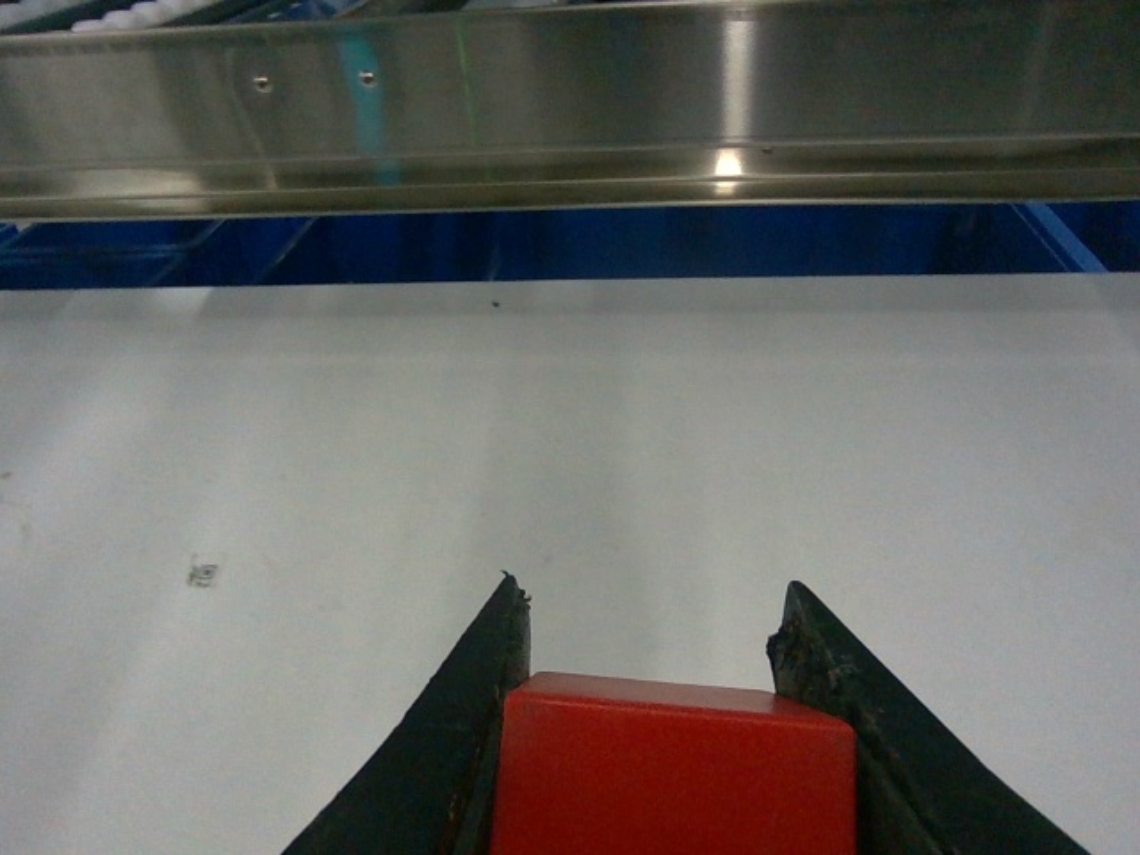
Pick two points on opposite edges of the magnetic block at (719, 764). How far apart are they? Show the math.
Physical size ≈ 3.8 cm
Endpoints: (501, 764), (854, 764)
Size in pixels = 854 - 501 = 353 px
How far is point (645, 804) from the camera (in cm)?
6.5
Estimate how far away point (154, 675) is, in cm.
32.8
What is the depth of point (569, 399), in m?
0.421
